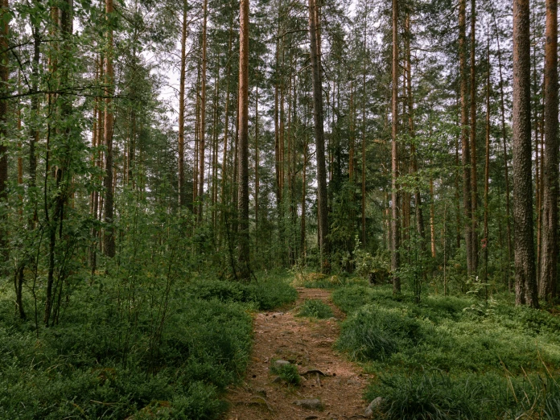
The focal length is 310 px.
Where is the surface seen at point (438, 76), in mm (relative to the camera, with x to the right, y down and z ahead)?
(6830, -5754, 13640)

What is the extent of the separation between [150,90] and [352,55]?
913 cm

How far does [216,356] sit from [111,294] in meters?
1.68

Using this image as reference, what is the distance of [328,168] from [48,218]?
48.2 feet

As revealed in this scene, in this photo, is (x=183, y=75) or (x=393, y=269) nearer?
(x=393, y=269)

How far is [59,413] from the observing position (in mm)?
2546

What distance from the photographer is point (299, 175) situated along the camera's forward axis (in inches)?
921

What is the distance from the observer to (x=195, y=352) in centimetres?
417

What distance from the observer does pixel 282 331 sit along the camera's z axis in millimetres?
6192

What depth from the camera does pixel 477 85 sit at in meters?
12.4

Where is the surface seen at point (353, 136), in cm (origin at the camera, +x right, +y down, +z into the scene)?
(359, -359, 1534)

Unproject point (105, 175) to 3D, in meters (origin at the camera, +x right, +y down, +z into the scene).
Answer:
(-2.26, -0.45, 4.01)

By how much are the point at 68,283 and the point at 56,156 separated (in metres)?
1.66

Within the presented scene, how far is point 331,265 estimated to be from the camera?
1220 cm

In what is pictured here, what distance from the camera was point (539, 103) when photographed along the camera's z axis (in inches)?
494

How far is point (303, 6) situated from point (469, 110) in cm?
796

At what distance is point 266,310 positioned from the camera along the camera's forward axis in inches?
299

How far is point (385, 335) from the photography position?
17.1 feet

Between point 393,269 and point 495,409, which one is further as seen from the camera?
point 393,269

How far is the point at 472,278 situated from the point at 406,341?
237 inches

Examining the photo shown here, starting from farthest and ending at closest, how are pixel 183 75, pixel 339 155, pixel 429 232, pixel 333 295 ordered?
1. pixel 429 232
2. pixel 339 155
3. pixel 183 75
4. pixel 333 295

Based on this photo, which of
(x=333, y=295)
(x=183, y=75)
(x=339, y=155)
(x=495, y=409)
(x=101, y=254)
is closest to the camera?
(x=495, y=409)

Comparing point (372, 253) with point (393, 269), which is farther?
point (372, 253)
